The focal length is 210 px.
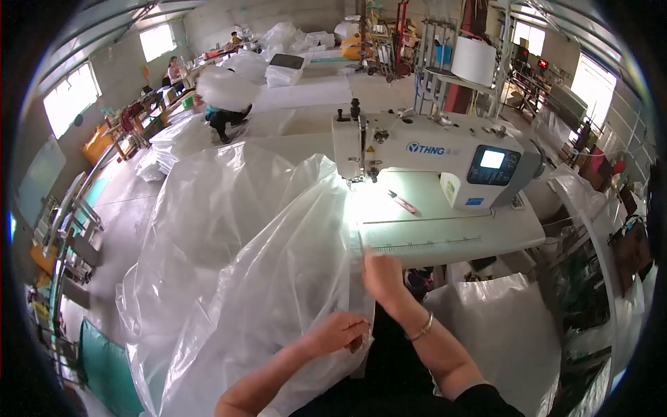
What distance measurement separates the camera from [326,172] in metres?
0.56

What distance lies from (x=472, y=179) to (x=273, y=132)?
2054 millimetres

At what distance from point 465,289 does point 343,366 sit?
601 millimetres

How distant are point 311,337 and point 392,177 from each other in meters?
0.48

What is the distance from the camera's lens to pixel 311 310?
401 mm

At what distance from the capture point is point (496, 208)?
0.51m

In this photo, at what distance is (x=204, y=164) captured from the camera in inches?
23.09

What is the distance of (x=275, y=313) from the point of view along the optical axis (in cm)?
41.5

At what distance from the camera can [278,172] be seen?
58.5 cm

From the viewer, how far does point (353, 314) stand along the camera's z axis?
13.37 inches

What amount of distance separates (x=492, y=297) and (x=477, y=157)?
1.986 feet

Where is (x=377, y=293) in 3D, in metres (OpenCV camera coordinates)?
(0.072, 0.146, 0.356)

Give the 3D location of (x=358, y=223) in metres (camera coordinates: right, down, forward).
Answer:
(0.051, 0.027, 0.508)

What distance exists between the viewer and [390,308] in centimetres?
34.0

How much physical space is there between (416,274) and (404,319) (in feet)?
1.04

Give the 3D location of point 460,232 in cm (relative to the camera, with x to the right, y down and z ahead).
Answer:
(31.4, 5.3, 47.4)

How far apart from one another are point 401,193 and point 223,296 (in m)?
0.49

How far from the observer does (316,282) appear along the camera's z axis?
413 mm
